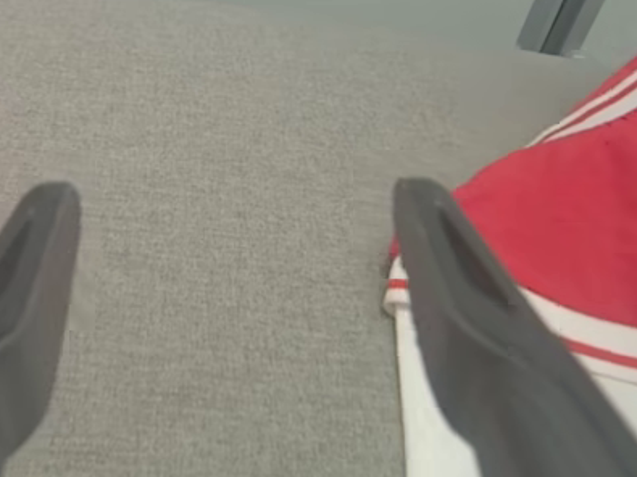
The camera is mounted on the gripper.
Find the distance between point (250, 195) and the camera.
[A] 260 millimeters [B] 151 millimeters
A
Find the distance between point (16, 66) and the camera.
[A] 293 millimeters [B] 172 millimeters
A
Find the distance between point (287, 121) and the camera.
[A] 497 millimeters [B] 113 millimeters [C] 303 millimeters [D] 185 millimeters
C
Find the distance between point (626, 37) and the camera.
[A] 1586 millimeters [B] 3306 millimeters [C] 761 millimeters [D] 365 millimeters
C
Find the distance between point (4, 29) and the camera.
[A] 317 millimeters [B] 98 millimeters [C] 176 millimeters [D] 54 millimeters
A
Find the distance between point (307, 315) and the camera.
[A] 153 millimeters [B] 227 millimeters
B
